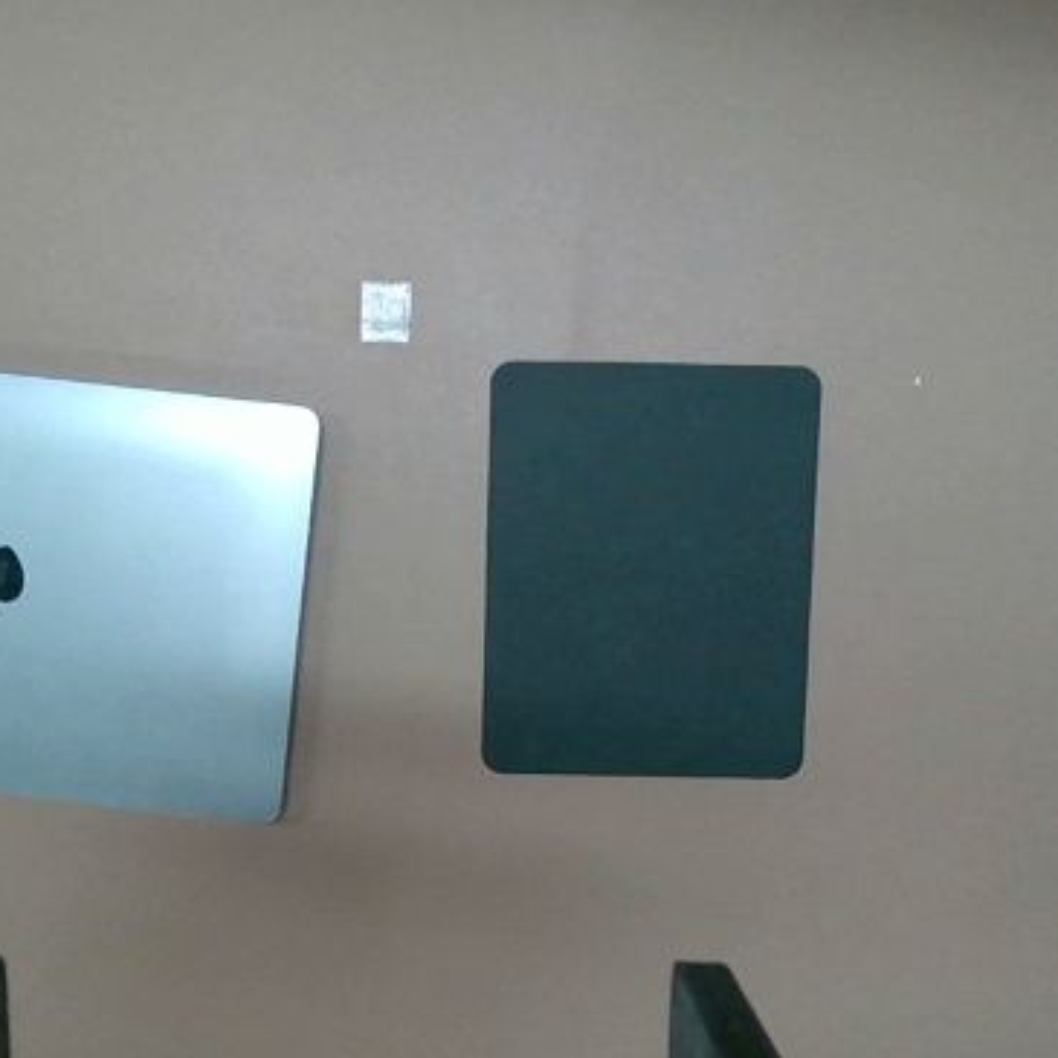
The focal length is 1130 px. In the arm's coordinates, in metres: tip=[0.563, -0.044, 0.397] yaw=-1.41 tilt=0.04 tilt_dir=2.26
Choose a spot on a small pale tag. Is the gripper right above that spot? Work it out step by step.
Small pale tag: at (386, 308)
Spot straight below the gripper: (418, 601)
Offset right in the image ≈ -0.013 m
Offset up in the image ≈ 0.146 m
Image right, in the arm's axes = (cos(yaw), sin(yaw)) = (cos(-1.41), sin(-1.41)) = (0.160, -0.987)
Image up, in the arm's axes = (-sin(yaw), cos(yaw)) = (0.987, 0.160)
Move = offset right * image right + offset up * image up = -0.013 * (0.160, -0.987) + 0.146 * (0.987, 0.160) = (0.142, 0.036) m
Goal = tip + move = (0.563, -0.044) + (0.142, 0.036) = (0.705, -0.008) m
Length of the move = sqrt(0.142^2 + 0.036^2) = 0.146 m
Lined up (within 0.02 m)? 0.146 >= 0.02, so no
